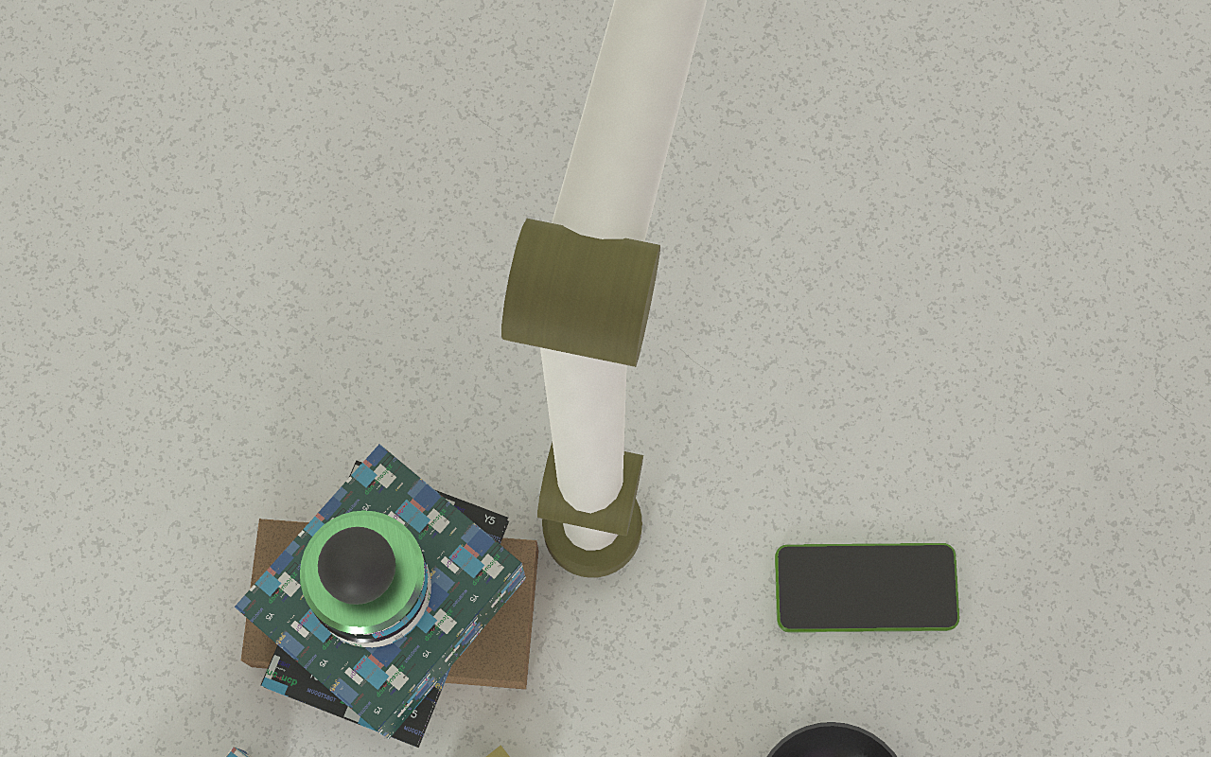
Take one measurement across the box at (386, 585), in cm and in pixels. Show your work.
Real size ≈ 15.5 cm
Opposite edges: (311, 673), (454, 506)
Size in pixels = √((454 − 311)² + (673 − 506)²) = 220 px
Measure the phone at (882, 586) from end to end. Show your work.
Real size ≈ 14.2 cm
Opposite edges: (776, 588), (957, 586)
Size in pixels = √((957 − 776)² + (588 − 586)²) = 181 px
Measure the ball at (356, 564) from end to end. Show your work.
Real size ≈ 5.0 cm
Opposite edges: (329, 592), (383, 538)
Size in pixels = √((383 − 329)² + (592 − 538)²) = 76 px
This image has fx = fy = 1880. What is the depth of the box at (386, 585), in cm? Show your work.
Depth = focal length × real size / size in pixels = 1880 × 15.5 / 220 = 132.5 cm
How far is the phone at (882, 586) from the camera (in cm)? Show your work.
Depth = focal length × real size / size in pixels = 1880 × 14.2 / 181 = 147.5 cm
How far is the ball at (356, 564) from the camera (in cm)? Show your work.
Depth = focal length × real size / size in pixels = 1880 × 5.0 / 76 = 123.7 cm
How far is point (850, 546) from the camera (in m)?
1.483
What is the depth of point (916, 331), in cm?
153.8
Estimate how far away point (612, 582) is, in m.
1.484
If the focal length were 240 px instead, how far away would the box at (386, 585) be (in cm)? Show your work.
Depth = focal length × real size / size in pixels = 240 × 15.5 / 220 = 16.9 cm
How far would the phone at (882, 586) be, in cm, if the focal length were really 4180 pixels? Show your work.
Depth = focal length × real size / size in pixels = 4180 × 14.2 / 181 = 327.9 cm
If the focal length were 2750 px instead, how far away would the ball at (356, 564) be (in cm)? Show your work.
Depth = focal length × real size / size in pixels = 2750 × 5.0 / 76 = 180.9 cm
